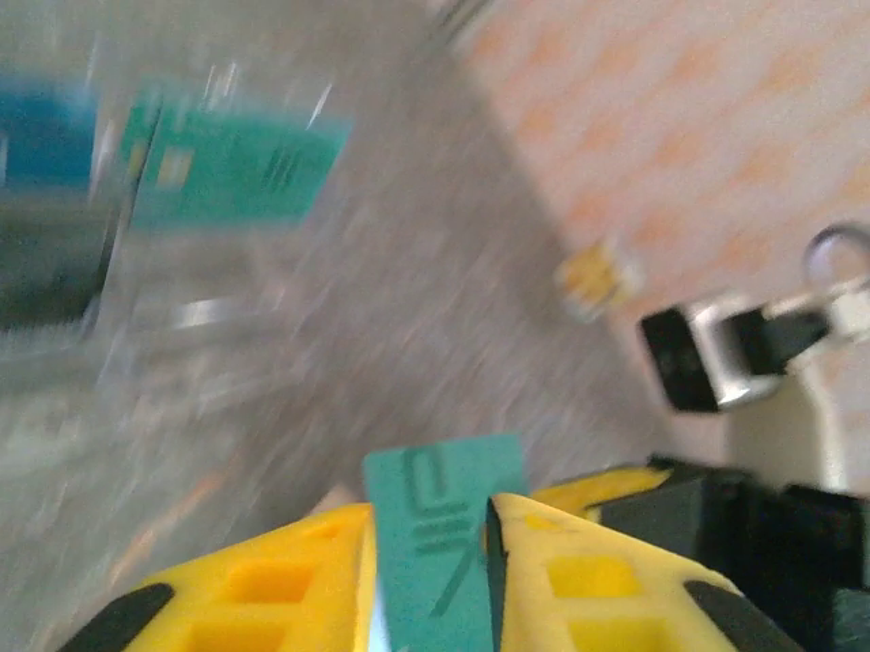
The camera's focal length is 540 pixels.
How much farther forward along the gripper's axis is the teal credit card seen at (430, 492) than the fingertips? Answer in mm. 67mm
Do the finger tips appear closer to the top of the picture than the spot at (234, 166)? No
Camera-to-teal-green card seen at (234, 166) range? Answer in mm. 199mm
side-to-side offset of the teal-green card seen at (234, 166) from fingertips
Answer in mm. 76mm to the left
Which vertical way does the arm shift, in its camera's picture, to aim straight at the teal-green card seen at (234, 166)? Up
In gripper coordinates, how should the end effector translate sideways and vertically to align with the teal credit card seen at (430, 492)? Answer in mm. 2mm to the left and 55mm down
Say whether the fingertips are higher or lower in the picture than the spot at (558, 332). Lower
